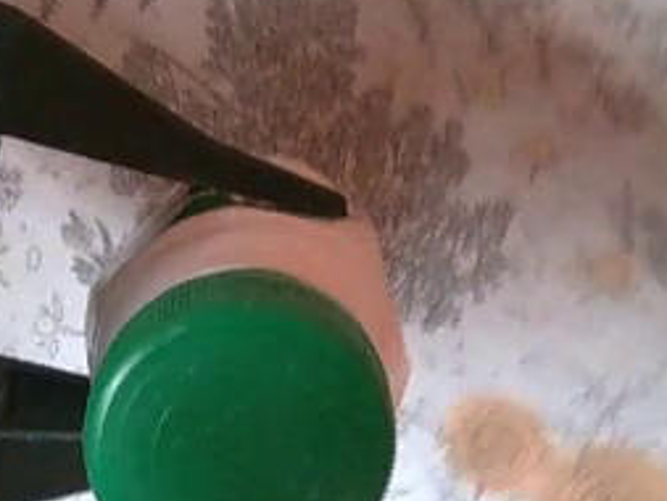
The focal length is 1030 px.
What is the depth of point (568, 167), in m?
0.340
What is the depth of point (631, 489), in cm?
31.8
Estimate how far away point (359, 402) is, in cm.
12.6
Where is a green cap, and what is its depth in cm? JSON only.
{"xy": [241, 423], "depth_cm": 12.6}
